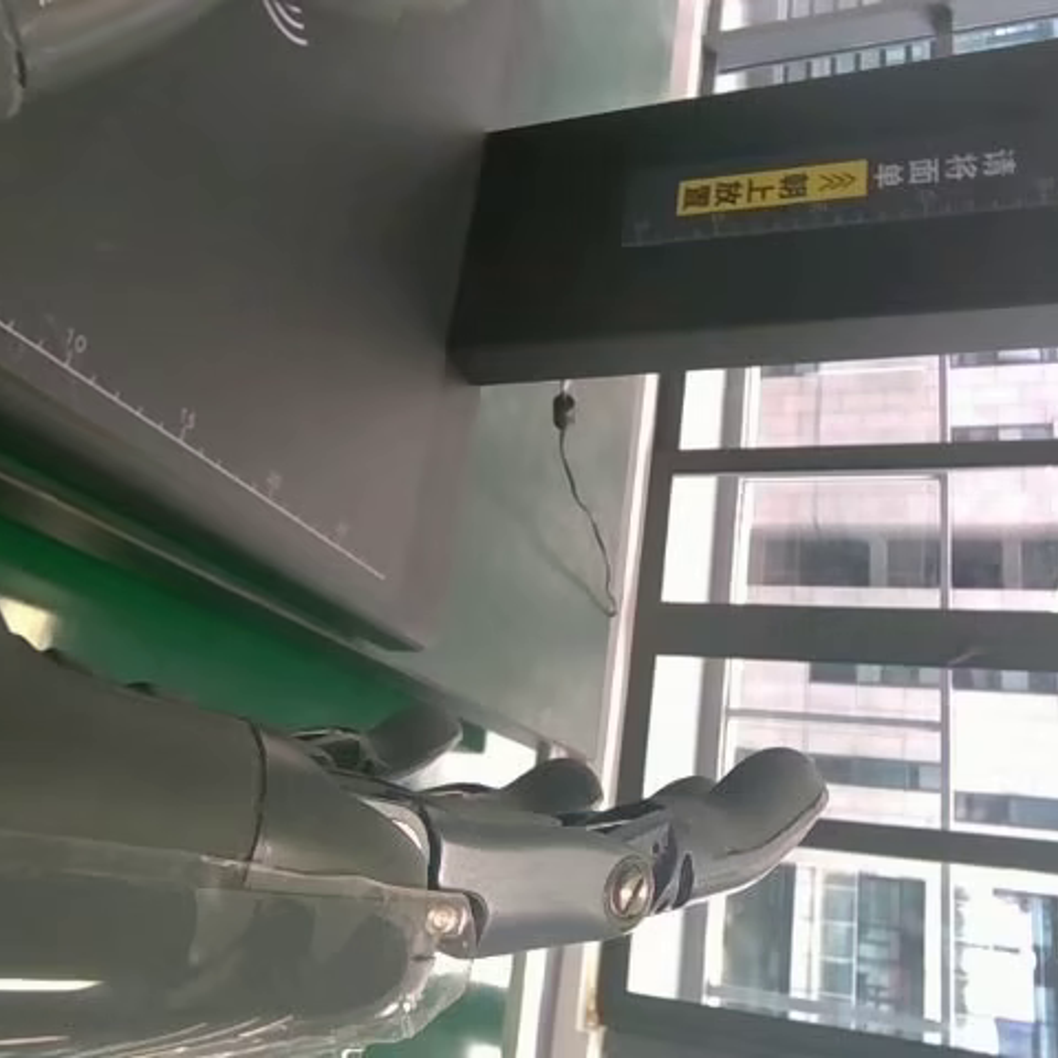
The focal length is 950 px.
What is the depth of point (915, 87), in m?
0.448
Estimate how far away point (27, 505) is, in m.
0.313
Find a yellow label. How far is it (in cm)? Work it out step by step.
Position in the image: (799, 186)
Opposite edges: (675, 200), (867, 177)
Apparent size = √((867 − 675)² + (200 − 177)²) = 193 px
True size ≈ 9.2 cm
Depth = focal length × true size / apparent size = 950 × 9.2 / 193 = 45.3 cm
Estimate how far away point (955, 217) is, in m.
0.417
